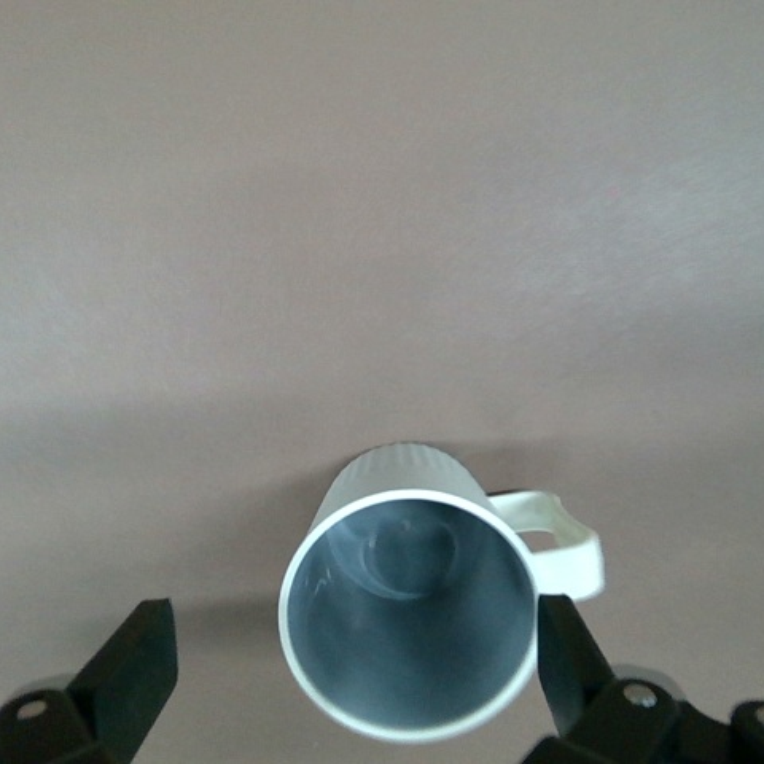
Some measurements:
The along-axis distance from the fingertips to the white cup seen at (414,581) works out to 105 millimetres.
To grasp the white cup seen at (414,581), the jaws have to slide right.
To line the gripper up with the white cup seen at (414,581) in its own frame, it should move 19 millimetres right and 40 millimetres down.
